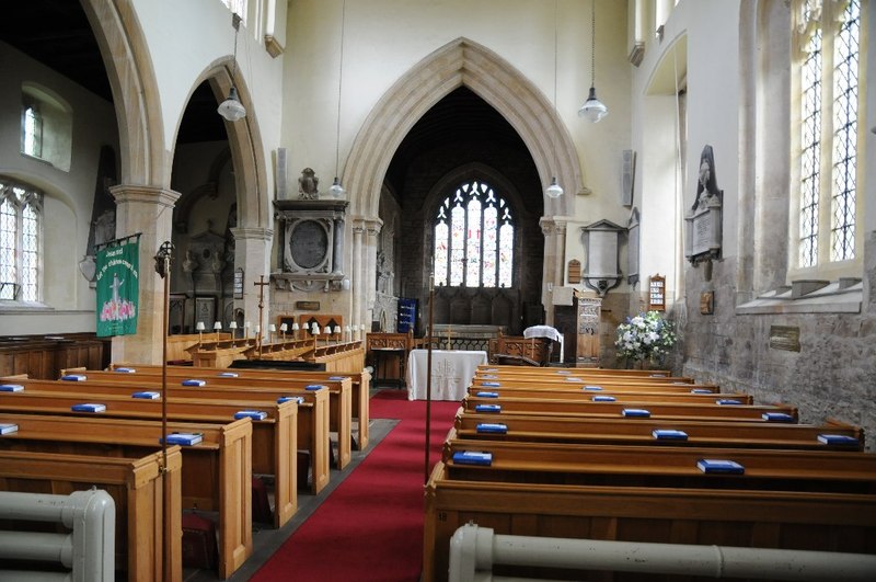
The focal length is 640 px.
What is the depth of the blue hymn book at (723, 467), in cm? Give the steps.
Opposite edges: (696, 466), (744, 467)
Real size ≈ 19.6 cm
Size in pixels = sqrt((744 - 696)^2 + (467 - 466)^2) = 48 px
Distance from the camera = focal length * real size / size in pixels = 640 * 19.6 / 48 = 261.3 cm
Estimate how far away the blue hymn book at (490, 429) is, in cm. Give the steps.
Opposite edges: (475, 428), (507, 428)
Real size ≈ 16.4 cm
Size in pixels = 507 - 475 = 32 px
Distance from the camera = focal length * real size / size in pixels = 640 * 16.4 / 32 = 328.0 cm
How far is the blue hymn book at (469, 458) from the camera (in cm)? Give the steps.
Opposite edges: (452, 457), (492, 459)
Real size ≈ 16.7 cm
Size in pixels = sqrt((492 - 452)^2 + (459 - 457)^2) = 40 px
Distance from the camera = focal length * real size / size in pixels = 640 * 16.7 / 40 = 267.2 cm
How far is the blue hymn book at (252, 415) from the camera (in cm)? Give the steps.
Opposite edges: (233, 414), (267, 416)
Real size ≈ 19.5 cm
Size in pixels = sqrt((267 - 233)^2 + (416 - 414)^2) = 34 px
Distance from the camera = focal length * real size / size in pixels = 640 * 19.5 / 34 = 367.1 cm
